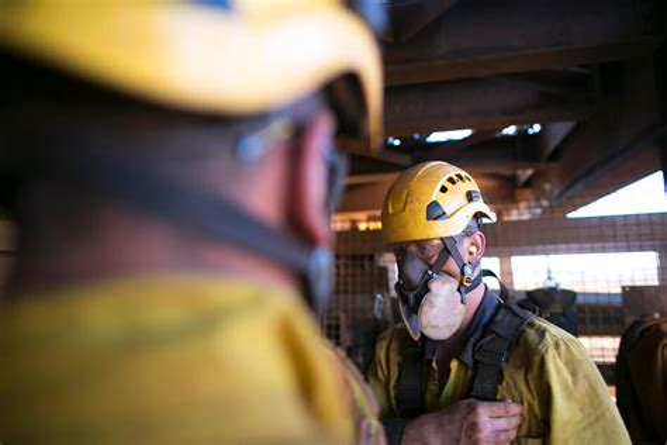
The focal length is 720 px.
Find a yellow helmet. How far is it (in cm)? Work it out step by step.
Pixel: (431, 203)
Edge pixels: (383, 216), (480, 192)
Size in the image = √((480 - 383)² + (216 - 192)²) = 100 px
True size ≈ 23.0 cm
Depth = focal length × true size / size in the image = 720 × 23.0 / 100 = 165.6 cm
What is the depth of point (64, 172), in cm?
73.0
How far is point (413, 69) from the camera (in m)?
2.157
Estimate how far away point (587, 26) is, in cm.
198.9
